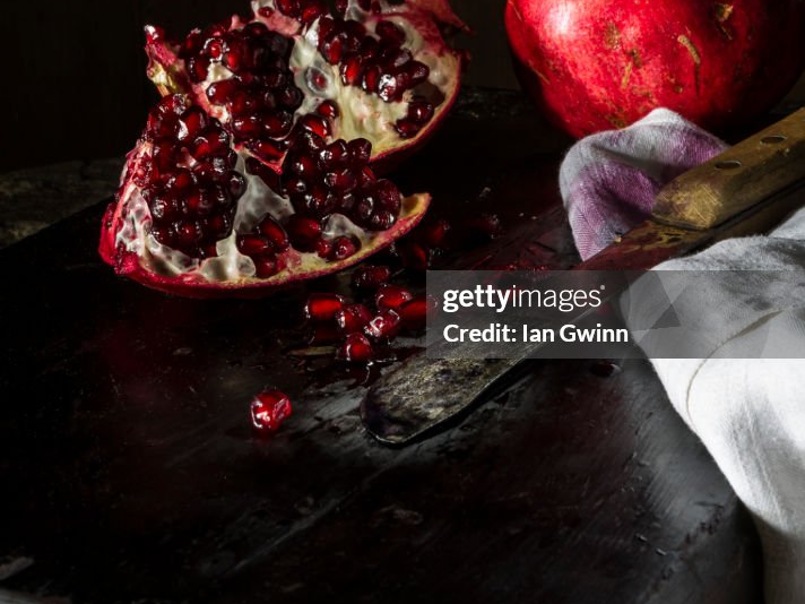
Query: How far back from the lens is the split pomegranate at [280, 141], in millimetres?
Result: It's roughly 574 millimetres from the lens.
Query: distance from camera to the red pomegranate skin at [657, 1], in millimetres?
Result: Around 643 millimetres.
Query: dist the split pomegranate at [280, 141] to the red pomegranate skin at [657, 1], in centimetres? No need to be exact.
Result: My estimate is 14 centimetres.
